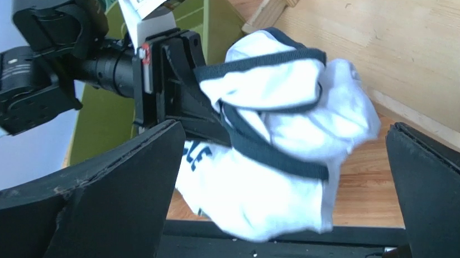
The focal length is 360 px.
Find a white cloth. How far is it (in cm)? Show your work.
Position in the image: (264, 203)
Edge pixels: (256, 241), (301, 59)
Span in pixels = sqrt((301 - 256)**2 + (241 - 59)**2) = 187 px
Actual span ~ 16.3 cm
Depth = focal length * actual span / span in pixels = 360 * 16.3 / 187 = 31.4 cm
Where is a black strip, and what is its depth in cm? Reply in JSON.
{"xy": [207, 72], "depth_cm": 32.9}
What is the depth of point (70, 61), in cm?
36.2
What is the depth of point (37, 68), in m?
0.346
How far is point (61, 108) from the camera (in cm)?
36.1
